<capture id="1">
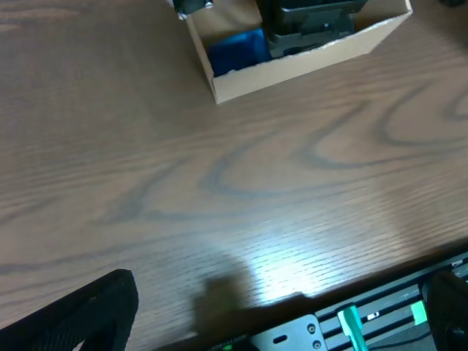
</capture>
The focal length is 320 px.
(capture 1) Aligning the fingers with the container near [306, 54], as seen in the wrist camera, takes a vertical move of 5 cm up.
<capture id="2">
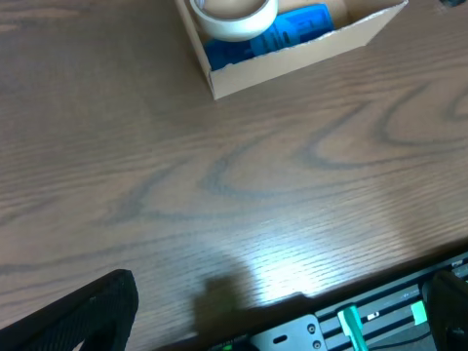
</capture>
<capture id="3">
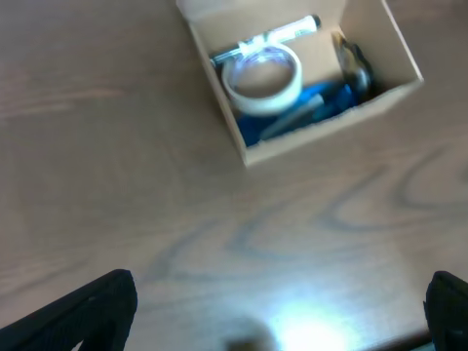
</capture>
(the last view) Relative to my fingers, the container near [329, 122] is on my right.
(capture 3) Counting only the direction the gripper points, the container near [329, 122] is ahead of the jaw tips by 24 cm.
